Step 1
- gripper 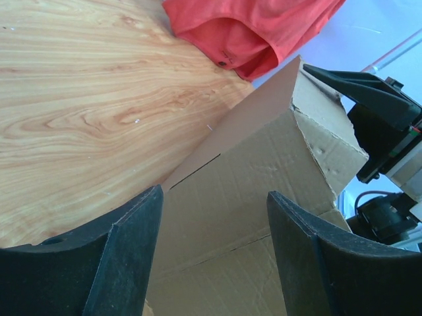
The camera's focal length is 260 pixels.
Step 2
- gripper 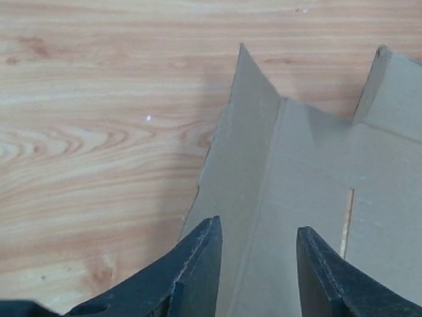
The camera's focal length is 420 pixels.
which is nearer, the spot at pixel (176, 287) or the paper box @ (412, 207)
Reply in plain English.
Checking the spot at pixel (176, 287) against the paper box @ (412, 207), the one with less depth is the spot at pixel (176, 287).

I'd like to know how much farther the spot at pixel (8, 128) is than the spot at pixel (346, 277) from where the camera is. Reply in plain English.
The difference in camera distance, the spot at pixel (8, 128) minus the spot at pixel (346, 277), is 194 millimetres.

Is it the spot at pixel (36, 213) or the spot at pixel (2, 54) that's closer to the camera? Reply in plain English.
Between the spot at pixel (36, 213) and the spot at pixel (2, 54), the one closer to the camera is the spot at pixel (36, 213).

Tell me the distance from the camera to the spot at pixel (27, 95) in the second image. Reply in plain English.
The range from the camera to the spot at pixel (27, 95) in the second image is 298 millimetres.

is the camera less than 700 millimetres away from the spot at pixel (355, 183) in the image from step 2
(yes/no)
yes

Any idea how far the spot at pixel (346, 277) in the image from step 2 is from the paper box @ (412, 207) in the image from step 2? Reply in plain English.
Between the spot at pixel (346, 277) in the image from step 2 and the paper box @ (412, 207) in the image from step 2, the distance is 232 millimetres.

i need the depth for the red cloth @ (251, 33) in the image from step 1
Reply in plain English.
The depth of the red cloth @ (251, 33) in the image from step 1 is 604 millimetres.

